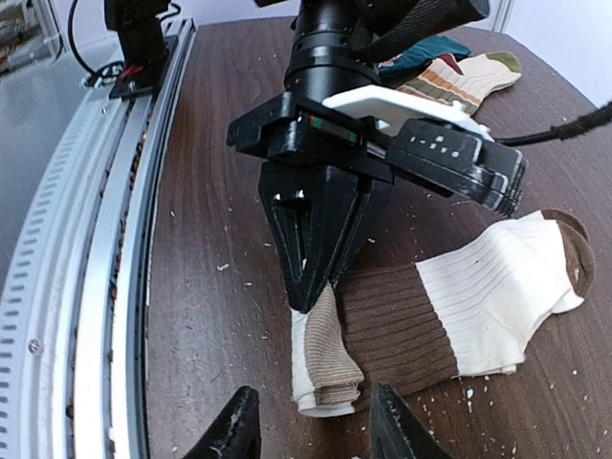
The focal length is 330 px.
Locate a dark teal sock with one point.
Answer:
[426, 47]

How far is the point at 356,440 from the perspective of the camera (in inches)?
5.73

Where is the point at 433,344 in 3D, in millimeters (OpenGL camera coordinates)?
(73, -69, -173)

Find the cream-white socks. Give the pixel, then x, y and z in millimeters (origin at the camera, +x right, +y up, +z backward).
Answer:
[489, 296], at (116, -45, -185)

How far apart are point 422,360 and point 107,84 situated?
1.570 feet

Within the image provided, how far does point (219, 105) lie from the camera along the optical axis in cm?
32.2

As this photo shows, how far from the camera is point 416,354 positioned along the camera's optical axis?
0.170 metres

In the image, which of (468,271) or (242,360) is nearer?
(242,360)

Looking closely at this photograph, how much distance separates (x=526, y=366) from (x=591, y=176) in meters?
0.277

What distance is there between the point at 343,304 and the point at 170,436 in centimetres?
12.7

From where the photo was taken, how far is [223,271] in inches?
8.08

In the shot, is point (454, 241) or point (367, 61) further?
point (454, 241)

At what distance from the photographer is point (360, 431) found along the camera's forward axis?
14.8cm

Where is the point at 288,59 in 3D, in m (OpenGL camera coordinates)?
(-0.029, 0.225, -0.396)

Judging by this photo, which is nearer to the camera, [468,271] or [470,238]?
[468,271]

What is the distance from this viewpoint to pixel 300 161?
0.149m

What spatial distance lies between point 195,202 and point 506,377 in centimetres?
25.1

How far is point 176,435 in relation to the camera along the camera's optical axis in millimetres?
141

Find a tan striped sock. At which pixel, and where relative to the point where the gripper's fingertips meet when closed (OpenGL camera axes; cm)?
(460, 81), offset (19.2, 24.2, -26.8)

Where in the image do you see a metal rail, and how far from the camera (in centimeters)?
(104, 287), 19.2 centimeters

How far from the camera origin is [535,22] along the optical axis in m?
0.501
